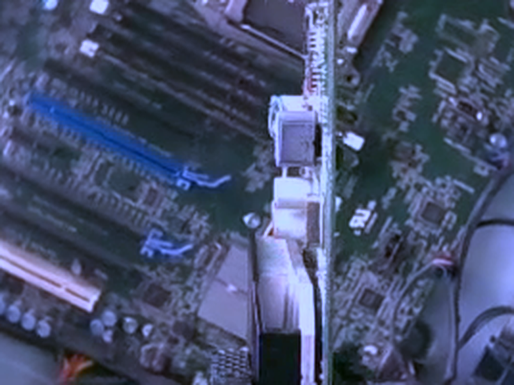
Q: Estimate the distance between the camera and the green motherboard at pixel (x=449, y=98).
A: 40.7 cm.
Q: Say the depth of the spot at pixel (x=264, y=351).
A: 12.9 cm.
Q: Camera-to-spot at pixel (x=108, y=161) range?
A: 40.6 cm.
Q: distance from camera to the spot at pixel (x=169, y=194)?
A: 41.0 cm.
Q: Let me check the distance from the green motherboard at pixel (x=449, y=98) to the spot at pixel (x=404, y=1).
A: 5.8 cm.
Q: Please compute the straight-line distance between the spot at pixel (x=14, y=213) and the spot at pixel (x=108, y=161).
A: 5.7 cm.
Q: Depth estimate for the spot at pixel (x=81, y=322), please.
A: 41.6 cm.
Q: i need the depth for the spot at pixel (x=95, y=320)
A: 41.4 cm.
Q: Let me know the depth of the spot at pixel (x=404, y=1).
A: 39.8 cm.
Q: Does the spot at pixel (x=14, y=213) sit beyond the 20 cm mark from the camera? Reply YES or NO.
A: YES.
